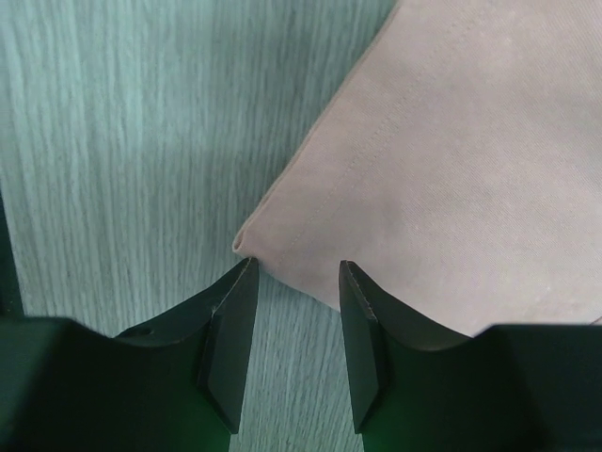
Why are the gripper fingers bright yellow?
They aren't yellow, the gripper fingers are black.
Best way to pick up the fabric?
Pinch it gently by the corner near the fingertips and lift slowly so it doesn't slip or bunch up.
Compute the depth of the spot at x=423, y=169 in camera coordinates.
15.0 centimeters
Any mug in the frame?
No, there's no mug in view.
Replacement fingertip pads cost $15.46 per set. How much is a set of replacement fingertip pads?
A set costs $15.46.
